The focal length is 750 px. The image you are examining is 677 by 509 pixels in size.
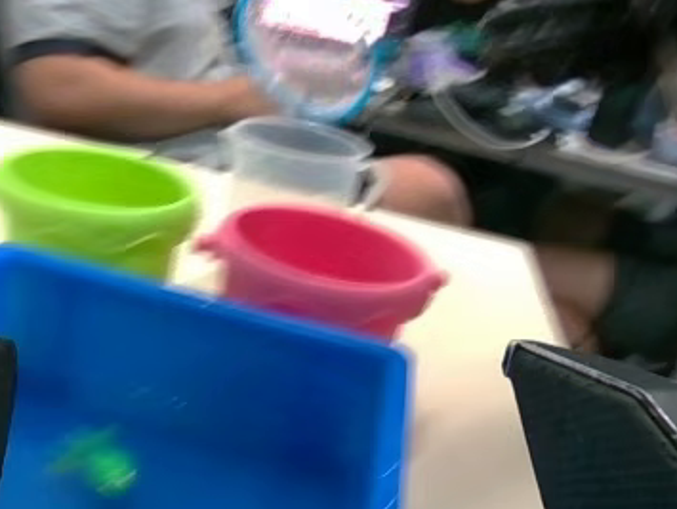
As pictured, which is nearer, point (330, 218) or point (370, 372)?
point (370, 372)

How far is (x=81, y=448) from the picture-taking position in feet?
1.029

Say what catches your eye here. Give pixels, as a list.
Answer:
- cup [296,162]

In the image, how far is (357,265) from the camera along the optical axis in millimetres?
450

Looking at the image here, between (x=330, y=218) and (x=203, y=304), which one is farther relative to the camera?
(x=330, y=218)

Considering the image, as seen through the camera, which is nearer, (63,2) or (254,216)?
(254,216)

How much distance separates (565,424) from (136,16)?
99.3cm

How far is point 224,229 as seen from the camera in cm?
39.6

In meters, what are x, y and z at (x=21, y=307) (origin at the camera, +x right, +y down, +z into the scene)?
(-0.144, 0.024, 0.325)

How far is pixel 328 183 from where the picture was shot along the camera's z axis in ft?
1.690

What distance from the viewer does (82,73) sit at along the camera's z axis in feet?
3.001

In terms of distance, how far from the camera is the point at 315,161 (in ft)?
1.671

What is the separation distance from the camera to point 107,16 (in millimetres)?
950

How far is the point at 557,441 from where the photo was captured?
88 millimetres

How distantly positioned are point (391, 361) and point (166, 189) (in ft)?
0.689

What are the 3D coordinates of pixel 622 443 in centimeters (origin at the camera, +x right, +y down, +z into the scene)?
(2.7, 1.8, 7.5)

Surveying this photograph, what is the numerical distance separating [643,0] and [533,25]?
4.8 cm

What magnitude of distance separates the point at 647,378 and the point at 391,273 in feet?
1.203
